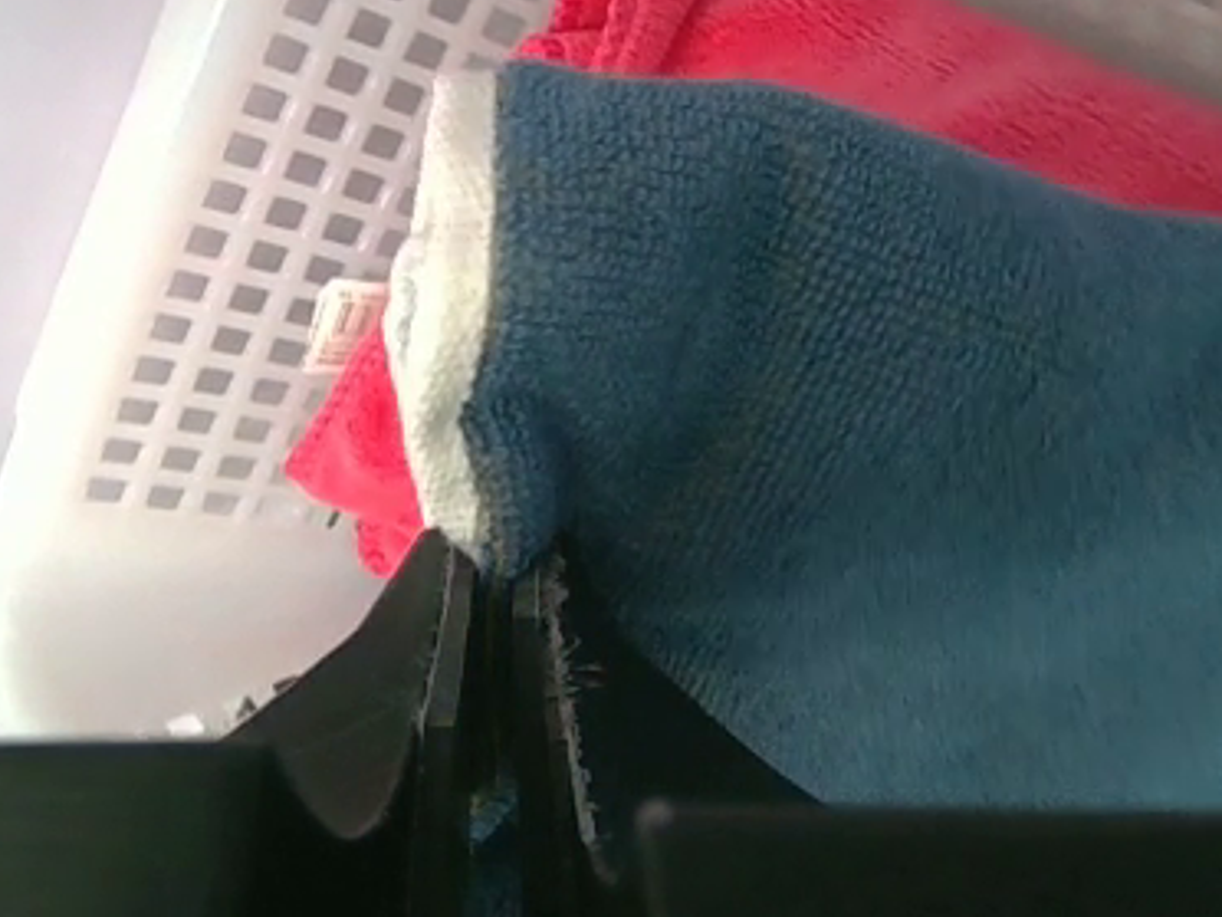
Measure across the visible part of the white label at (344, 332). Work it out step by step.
Physical size ≈ 2.1 cm
Edge pixels: (337, 369), (356, 279)
Apparent size = √((356 - 337)² + (369 - 279)²) = 92 px
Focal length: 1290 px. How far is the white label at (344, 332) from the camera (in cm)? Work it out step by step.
Distance from the camera = focal length × physical size / apparent size = 1290 × 2.1 / 92 = 29.4 cm
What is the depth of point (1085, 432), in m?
0.136
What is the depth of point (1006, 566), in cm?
13.7
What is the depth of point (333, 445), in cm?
27.8
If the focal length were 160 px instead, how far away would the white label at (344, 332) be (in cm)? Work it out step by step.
Distance from the camera = focal length × physical size / apparent size = 160 × 2.1 / 92 = 3.7 cm
